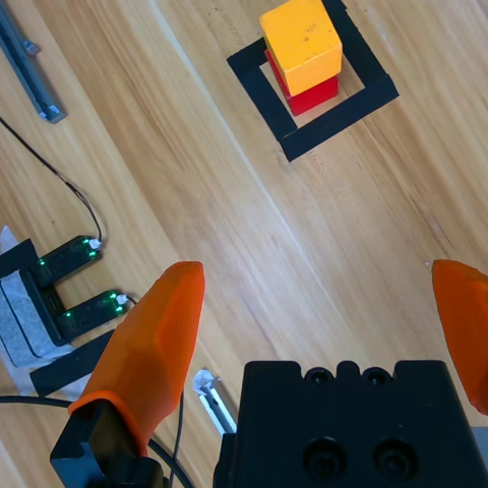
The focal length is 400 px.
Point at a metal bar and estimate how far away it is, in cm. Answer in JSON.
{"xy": [19, 56], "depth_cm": 33.1}
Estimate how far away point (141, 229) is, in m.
0.34
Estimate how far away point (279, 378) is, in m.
0.08
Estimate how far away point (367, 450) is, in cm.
6.5
